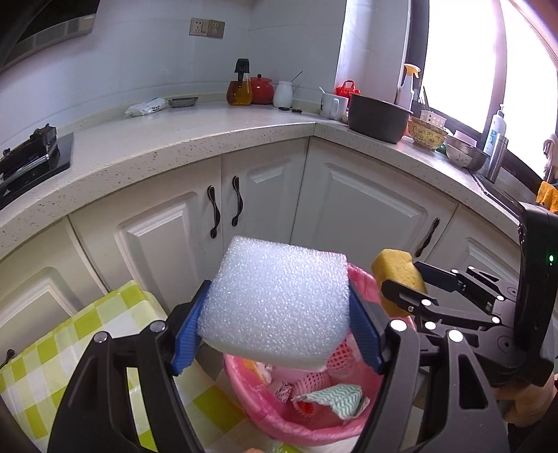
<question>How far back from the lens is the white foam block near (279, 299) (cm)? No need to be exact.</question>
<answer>about 10 centimetres</answer>
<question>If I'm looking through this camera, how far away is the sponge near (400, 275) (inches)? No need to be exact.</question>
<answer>about 7 inches</answer>
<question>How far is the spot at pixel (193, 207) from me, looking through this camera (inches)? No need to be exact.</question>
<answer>about 15 inches</answer>
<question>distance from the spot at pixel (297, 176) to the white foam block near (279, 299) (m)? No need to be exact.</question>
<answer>about 0.58 metres</answer>
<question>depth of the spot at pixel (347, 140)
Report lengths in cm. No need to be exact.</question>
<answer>about 48 centimetres</answer>
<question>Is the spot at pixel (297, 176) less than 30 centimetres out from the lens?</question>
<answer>no</answer>
